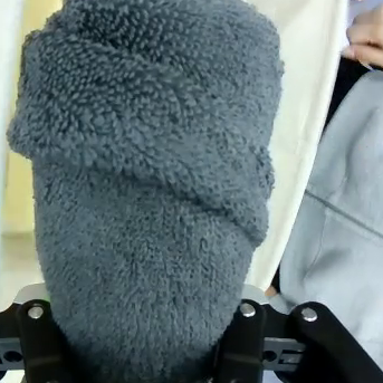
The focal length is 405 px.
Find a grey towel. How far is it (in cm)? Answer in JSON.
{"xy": [149, 174], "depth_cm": 8.3}
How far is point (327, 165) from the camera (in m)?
0.492
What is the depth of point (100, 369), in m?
0.093
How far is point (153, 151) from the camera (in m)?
0.083
